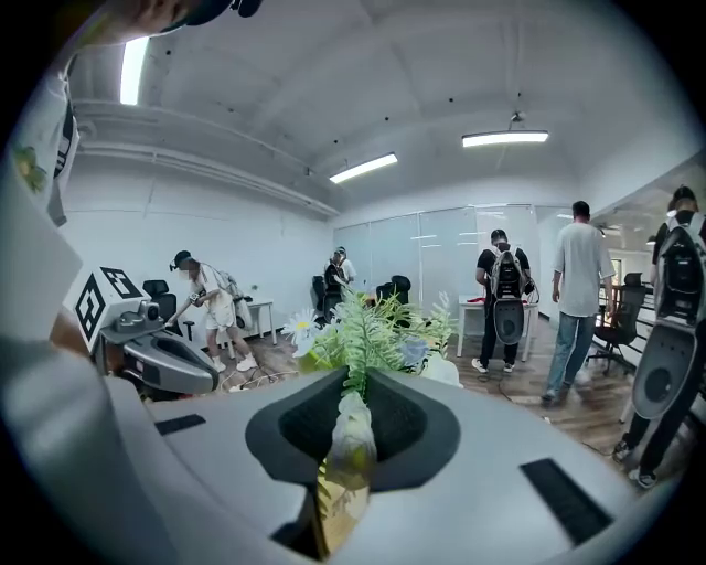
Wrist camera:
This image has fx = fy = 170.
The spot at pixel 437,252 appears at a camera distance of 3.204 m.
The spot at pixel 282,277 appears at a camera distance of 3.559 m.
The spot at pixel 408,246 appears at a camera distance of 3.515 m.
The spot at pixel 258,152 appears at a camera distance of 2.596 m.
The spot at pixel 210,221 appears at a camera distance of 2.214 m.
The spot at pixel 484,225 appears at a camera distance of 2.697 m.
